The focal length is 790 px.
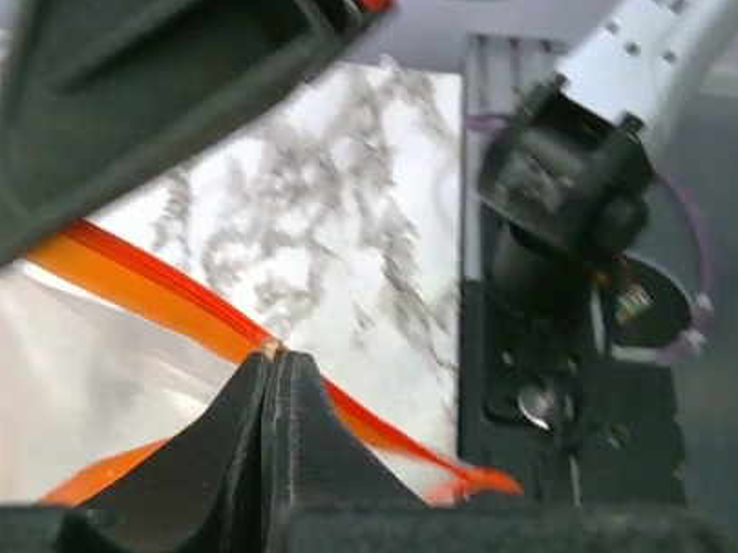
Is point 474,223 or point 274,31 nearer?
point 274,31

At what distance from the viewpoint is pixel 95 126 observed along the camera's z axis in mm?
150

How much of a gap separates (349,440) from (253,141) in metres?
0.54

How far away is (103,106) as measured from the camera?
0.15m

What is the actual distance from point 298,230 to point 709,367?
0.917 ft

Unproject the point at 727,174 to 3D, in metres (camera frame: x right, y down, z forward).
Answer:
(0.278, -0.080, 0.635)

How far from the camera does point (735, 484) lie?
0.45 m

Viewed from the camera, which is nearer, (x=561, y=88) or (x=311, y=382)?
(x=311, y=382)

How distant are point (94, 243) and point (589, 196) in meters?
0.30

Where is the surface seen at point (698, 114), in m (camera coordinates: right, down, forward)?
(0.276, -0.137, 0.685)

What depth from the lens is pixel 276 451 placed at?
0.310 feet

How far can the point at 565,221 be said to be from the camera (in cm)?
41.4

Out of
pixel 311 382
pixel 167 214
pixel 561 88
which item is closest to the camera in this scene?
pixel 311 382

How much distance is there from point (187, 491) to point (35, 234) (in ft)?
0.27

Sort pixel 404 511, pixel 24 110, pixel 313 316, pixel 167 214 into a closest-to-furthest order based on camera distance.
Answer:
pixel 404 511
pixel 24 110
pixel 313 316
pixel 167 214

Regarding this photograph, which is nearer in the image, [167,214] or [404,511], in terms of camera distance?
[404,511]

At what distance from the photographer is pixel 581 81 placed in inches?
16.42

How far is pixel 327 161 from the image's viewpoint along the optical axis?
60.9 centimetres

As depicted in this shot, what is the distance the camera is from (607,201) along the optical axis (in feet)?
1.36

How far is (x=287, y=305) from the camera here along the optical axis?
0.51 metres

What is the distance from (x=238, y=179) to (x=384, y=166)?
0.11 metres

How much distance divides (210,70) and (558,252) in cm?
33.1

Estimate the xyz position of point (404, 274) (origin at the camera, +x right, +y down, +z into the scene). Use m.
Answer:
(0.023, -0.001, 0.536)
